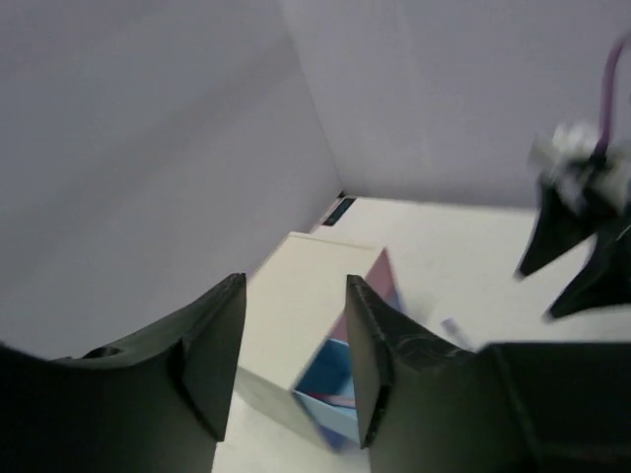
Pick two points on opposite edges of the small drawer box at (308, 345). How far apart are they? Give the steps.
Physical size ≈ 26.1 cm
Endpoints: (283, 424), (341, 242)
Apparent size = √((341 − 283)² + (424 − 242)²) = 191 px
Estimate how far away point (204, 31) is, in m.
0.627
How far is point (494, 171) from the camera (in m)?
0.733
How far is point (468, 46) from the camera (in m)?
0.612
